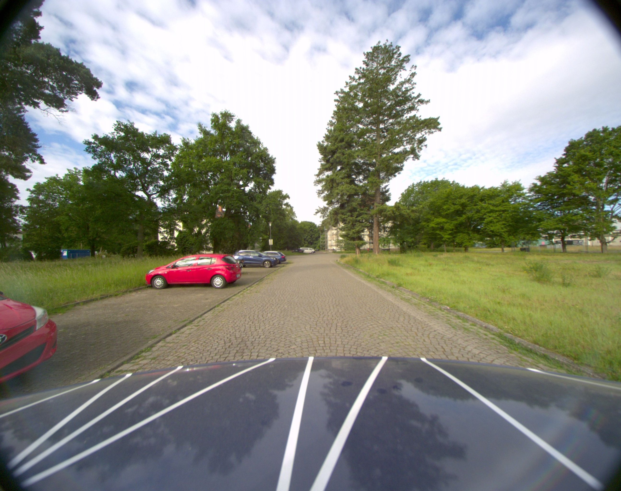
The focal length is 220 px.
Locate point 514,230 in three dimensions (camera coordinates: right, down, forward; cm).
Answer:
(2634, -222, 2830)

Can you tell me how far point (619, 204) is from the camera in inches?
816

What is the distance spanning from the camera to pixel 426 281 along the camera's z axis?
377 inches

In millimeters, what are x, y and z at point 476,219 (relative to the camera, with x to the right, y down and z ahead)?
(23627, -4031, 31203)

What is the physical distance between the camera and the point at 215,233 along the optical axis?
117ft

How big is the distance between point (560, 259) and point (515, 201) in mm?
16520

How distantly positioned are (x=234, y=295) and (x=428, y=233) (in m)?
39.6

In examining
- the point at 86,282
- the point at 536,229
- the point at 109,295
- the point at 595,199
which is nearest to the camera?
the point at 109,295

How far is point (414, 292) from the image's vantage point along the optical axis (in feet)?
25.0

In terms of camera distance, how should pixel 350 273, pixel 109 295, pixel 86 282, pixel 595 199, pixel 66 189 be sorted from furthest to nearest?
pixel 66 189 > pixel 595 199 > pixel 350 273 > pixel 86 282 > pixel 109 295

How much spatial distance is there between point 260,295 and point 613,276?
49.8 ft

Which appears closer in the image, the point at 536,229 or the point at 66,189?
the point at 536,229

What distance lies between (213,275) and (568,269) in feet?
58.0

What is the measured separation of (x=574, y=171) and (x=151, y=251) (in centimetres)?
5196

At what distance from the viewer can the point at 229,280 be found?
363 inches

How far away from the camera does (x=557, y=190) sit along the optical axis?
70.3 feet

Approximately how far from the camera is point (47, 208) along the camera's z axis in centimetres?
3523

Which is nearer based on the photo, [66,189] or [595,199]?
[595,199]

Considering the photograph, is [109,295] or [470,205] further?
[470,205]

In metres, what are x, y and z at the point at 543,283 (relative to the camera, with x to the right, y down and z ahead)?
(8.51, 1.31, 8.02)

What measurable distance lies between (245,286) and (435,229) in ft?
120

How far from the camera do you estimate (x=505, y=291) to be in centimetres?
739

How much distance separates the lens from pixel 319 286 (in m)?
9.48
